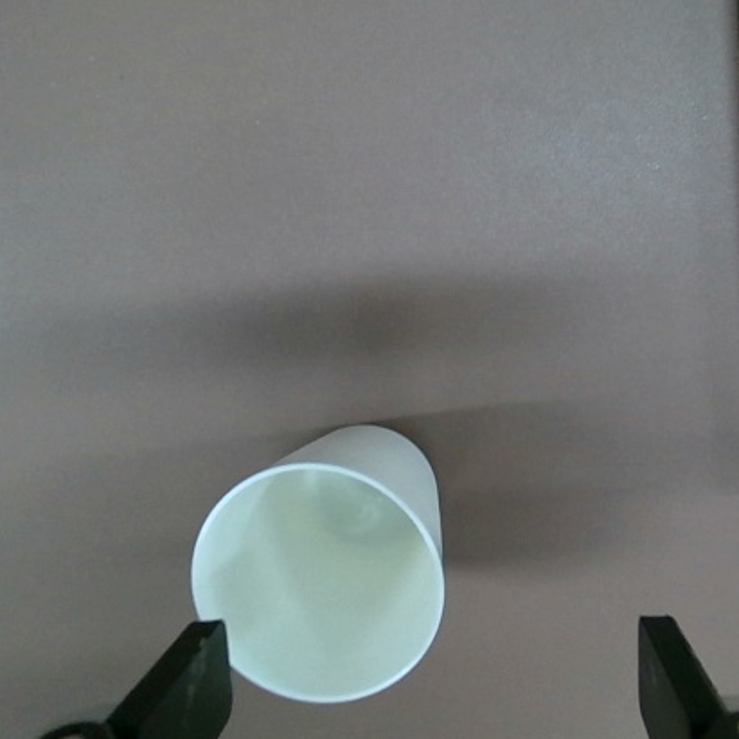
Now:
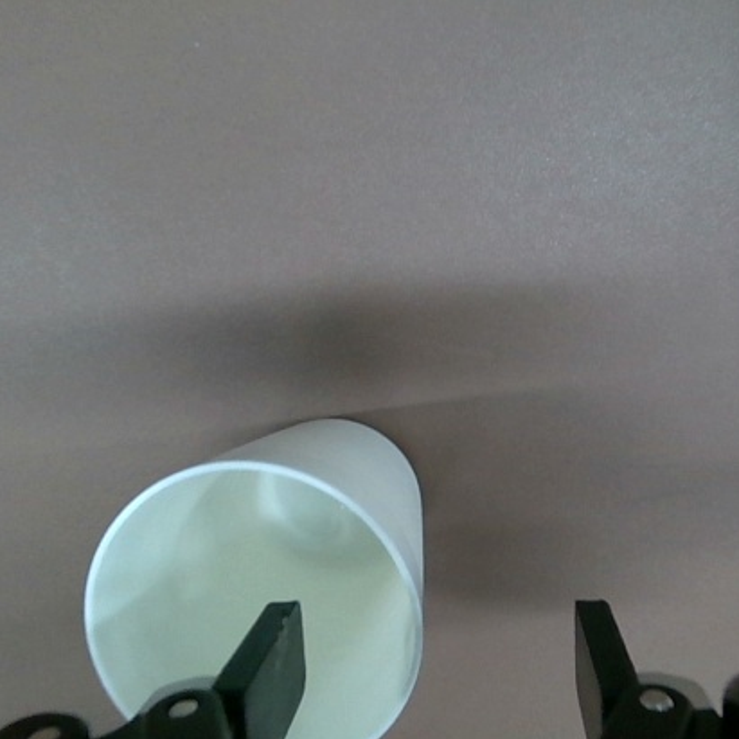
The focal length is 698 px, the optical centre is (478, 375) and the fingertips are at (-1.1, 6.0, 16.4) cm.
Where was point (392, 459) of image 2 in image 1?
[416, 459]
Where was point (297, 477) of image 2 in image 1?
[346, 473]
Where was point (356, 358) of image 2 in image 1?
[383, 351]
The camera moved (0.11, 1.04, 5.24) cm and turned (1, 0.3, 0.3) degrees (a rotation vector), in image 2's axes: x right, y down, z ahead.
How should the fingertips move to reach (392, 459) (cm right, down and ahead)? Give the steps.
In image 1: (416, 459)
Lens distortion: small
Corrected for the turn = (416, 459) rotated by (-1, -0.3, -0.3) degrees = (413, 472)
Parallax in x = 413 - 392 = 21 px
Pixels from centre = 413 - 478 = -65 px
Depth = (focal length × move right - pixels from centre × move ahead) / parallax = (698 × 0.11 - (-65) × 5.24) / 21 = (76.78 - (-340.6)) / 21 = 417.38 / 21 = 19.9 cm
Right of the camera = (x - centre x) × depth / focal length = (392 - 478) × 19.9 / 698 = -2.5 cm
Down from the camera = (y - centre y) × depth / focal length = (459 - 375) × 19.9 / 698 = 2.4 cm
Offset = (right, down, depth) - fingertips = (-2.5, 2.4, 19.9) - (-1.1, 6.0, 16.4) = (-1.4, -3.6, 3.5) cm
Between the fingers? no
